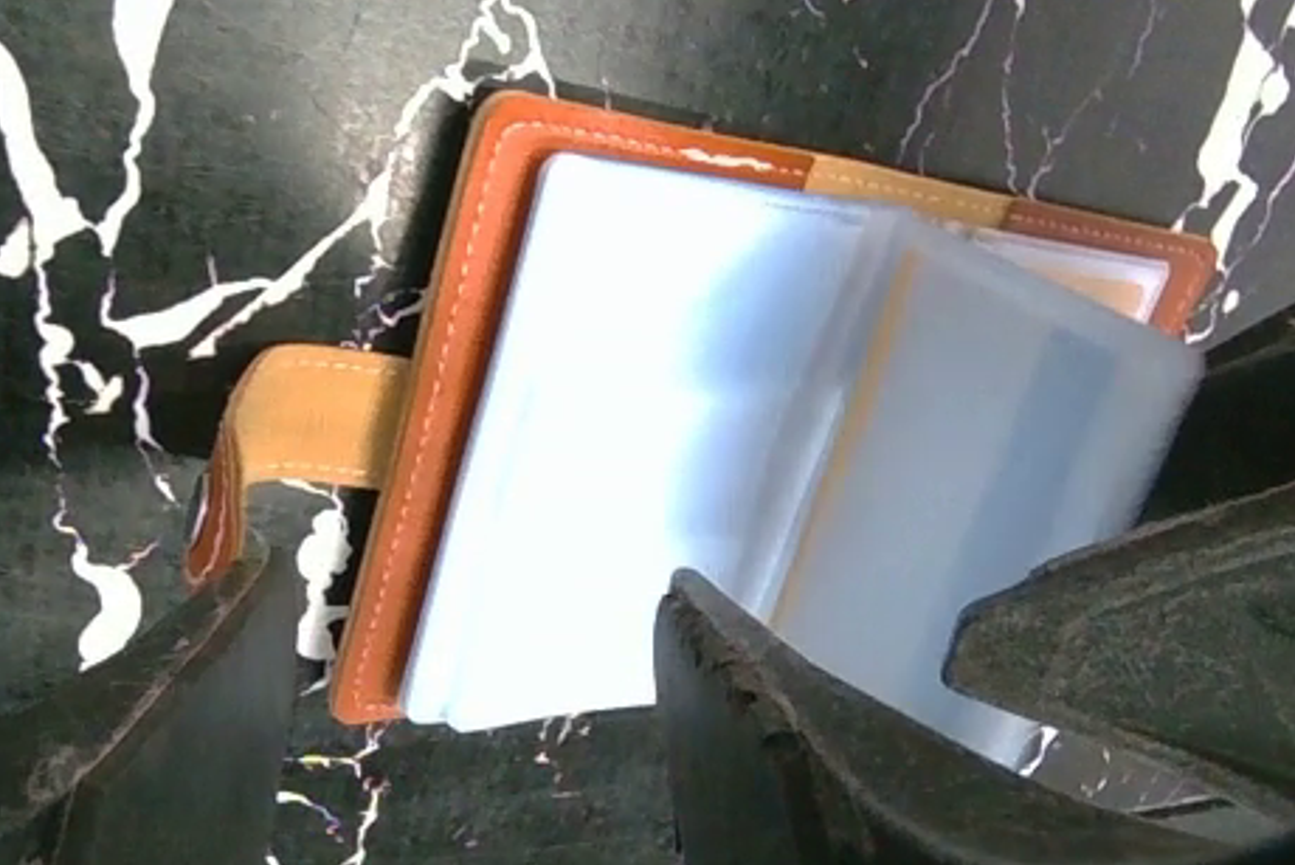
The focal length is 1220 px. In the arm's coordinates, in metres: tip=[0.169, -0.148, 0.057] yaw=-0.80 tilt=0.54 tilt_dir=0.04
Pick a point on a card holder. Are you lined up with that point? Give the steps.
Card holder: pixel (353, 418)
Spot straight below the gripper: (366, 440)
Error right in the image ~ -0.002 m
Error up in the image ~ 0.004 m
Image right, in the arm's axes = (cos(yaw), sin(yaw)) = (cos(-0.80), sin(-0.80)) = (0.697, -0.717)
Image up, in the arm's axes = (-sin(yaw), cos(yaw)) = (0.717, 0.697)
Move = error right * image right + error up * image up = -0.002 * (0.697, -0.717) + 0.004 * (0.717, 0.697) = (0.001, 0.004) m
Target = tip + move = (0.169, -0.148) + (0.001, 0.004) = (0.170, -0.144) m
Distance to move = sqrt(0.001**2 + 0.004**2) = 0.004 m
Lined up (within 0.02 m)? 0.004 < 0.02, so yes
